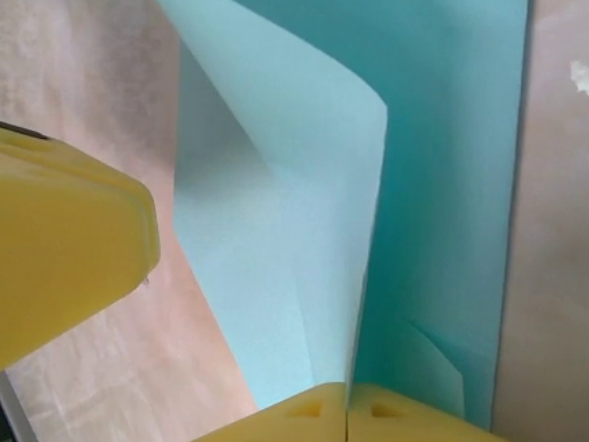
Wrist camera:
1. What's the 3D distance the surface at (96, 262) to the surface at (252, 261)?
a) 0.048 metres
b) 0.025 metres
a) 0.048 metres
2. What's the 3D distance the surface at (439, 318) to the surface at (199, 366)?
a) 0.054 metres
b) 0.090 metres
b) 0.090 metres
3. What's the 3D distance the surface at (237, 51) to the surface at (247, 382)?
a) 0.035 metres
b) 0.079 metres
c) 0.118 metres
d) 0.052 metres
b) 0.079 metres
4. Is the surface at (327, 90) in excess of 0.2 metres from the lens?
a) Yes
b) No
b) No
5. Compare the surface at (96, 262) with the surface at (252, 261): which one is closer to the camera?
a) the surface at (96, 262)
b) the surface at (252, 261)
a) the surface at (96, 262)
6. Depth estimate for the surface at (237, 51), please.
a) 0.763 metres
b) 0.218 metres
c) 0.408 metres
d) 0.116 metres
d) 0.116 metres
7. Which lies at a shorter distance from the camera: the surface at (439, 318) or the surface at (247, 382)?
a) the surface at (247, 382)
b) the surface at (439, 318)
b) the surface at (439, 318)
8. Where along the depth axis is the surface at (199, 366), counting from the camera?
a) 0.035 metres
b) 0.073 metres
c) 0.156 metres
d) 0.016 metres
c) 0.156 metres
